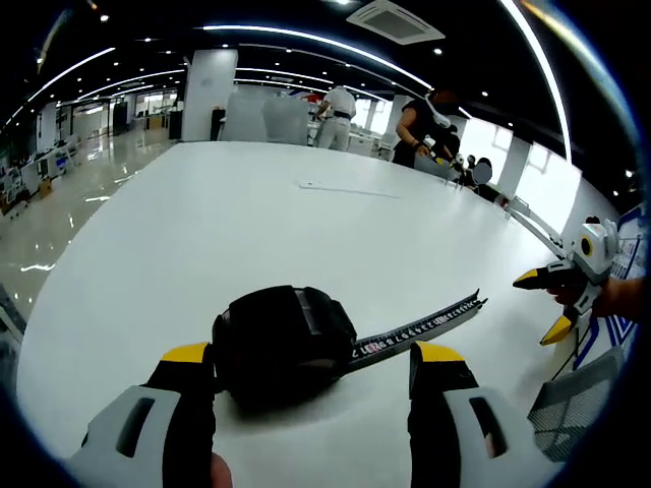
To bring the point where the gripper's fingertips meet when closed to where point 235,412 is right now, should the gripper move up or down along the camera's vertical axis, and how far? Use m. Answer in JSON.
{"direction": "down", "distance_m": 0.056}

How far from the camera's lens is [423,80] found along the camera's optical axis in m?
3.359

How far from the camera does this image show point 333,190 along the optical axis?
508 millimetres

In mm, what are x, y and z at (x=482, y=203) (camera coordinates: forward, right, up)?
(1101, 1050, 285)

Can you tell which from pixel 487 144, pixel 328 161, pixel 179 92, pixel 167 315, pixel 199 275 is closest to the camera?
pixel 167 315

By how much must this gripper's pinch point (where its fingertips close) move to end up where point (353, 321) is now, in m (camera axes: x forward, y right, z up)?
(0.088, 0.028, -0.015)

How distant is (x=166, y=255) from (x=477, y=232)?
0.764 meters

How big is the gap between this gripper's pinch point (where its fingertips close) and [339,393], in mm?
60

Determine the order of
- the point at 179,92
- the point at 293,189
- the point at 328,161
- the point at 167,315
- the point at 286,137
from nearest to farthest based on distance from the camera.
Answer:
the point at 167,315 < the point at 293,189 < the point at 328,161 < the point at 286,137 < the point at 179,92

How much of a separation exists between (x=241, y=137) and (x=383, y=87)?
606.1 cm

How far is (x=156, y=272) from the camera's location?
18.7 cm

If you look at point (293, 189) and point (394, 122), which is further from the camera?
point (394, 122)

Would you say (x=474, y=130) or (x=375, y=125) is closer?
(x=474, y=130)

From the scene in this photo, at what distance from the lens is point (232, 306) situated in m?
0.102

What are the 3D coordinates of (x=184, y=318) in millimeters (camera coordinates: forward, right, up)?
(158, -124, -64)

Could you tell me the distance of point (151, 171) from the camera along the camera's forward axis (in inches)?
16.69

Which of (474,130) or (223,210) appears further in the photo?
(474,130)

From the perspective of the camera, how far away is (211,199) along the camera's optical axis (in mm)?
348

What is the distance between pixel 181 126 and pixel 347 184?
478.2cm

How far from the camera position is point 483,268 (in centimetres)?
36.0

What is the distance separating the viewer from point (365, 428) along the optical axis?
0.115 m

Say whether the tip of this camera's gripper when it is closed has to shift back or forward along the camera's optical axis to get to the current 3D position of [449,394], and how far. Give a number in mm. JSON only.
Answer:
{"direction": "back", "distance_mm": 58}

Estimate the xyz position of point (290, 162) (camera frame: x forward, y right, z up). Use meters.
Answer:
(0.669, -0.104, 0.282)

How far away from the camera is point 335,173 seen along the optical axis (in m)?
0.655

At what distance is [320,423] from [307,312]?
0.315 feet

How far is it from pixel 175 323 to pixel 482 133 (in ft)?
21.050

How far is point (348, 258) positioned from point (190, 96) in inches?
187.85
